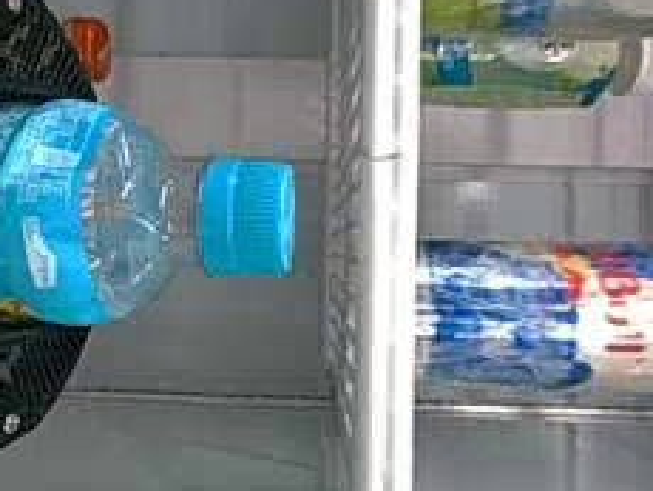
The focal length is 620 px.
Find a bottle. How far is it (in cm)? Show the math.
Pixel: (18, 211)
Edges: (30, 105), (40, 320)
Size in pixels = sqrt((40 - 30)**2 + (320 - 105)**2) = 215 px
Physical size ~ 5.5 cm
Distance = focal length * physical size / size in pixels = 620 * 5.5 / 215 = 15.9 cm
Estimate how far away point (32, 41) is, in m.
0.16
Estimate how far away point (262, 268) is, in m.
0.16
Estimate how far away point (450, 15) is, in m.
0.23
